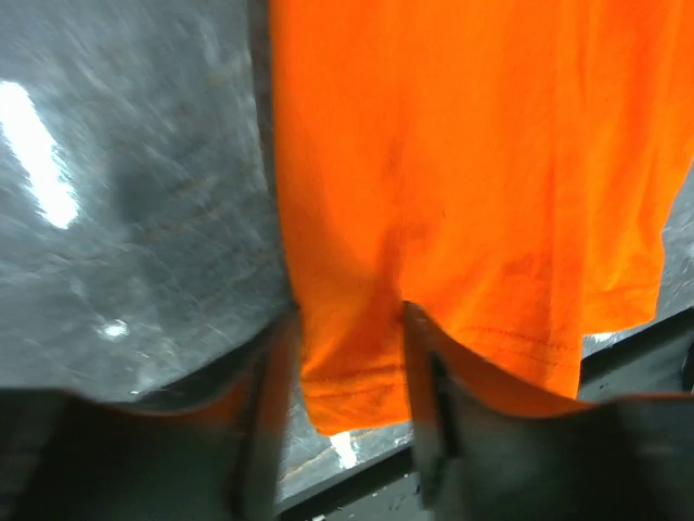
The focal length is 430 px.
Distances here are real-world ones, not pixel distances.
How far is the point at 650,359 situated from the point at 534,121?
0.22 metres

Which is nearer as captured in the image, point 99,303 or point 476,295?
point 99,303

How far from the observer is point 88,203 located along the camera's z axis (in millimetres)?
113

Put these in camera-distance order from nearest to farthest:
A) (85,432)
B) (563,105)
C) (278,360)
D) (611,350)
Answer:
(85,432), (278,360), (563,105), (611,350)

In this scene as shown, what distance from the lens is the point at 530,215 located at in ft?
0.55

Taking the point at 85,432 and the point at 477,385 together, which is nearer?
the point at 85,432

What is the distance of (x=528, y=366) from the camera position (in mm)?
177

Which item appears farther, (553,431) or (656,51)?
(656,51)

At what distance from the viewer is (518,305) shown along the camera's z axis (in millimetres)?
175

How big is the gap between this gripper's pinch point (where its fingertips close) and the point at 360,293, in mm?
10

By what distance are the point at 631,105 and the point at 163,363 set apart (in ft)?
0.66

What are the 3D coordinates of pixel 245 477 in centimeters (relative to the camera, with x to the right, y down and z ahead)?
(-1.8, 3.6, 7.0)

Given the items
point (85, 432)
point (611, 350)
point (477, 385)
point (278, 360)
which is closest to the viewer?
point (85, 432)

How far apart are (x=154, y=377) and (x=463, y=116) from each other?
0.441 ft

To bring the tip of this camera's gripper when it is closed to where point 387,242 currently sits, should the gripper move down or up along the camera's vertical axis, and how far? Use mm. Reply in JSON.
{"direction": "up", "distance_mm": 25}

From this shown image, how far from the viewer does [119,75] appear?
0.10 m

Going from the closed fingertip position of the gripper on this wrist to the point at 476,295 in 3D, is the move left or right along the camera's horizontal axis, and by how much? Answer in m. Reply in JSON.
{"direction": "right", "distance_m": 0.050}

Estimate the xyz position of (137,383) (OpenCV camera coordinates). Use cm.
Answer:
(-7.0, 3.9, 13.7)

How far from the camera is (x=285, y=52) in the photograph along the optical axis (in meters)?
0.11

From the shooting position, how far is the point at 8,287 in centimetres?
11.2

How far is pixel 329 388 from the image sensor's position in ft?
0.50

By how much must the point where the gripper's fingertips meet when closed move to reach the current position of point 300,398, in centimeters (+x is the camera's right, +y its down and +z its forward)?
(-1.9, 3.5, 1.8)

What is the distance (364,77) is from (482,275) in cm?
8.7

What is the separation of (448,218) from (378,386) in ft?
0.22

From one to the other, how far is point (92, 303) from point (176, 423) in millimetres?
98

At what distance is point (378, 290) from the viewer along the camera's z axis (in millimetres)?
149

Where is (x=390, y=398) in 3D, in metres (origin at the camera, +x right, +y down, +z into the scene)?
(0.014, 0.051, 0.160)
